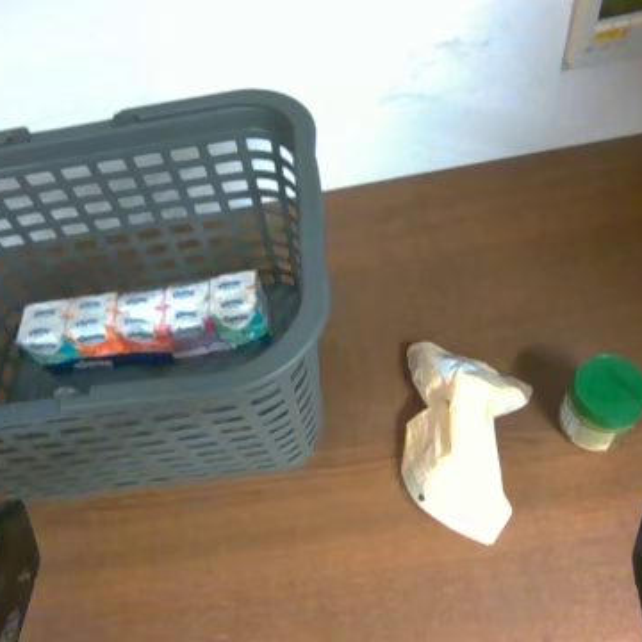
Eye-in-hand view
[request] Whats the length of the jar
Answer in a sentence.
[reply] That's around 9.2 cm.
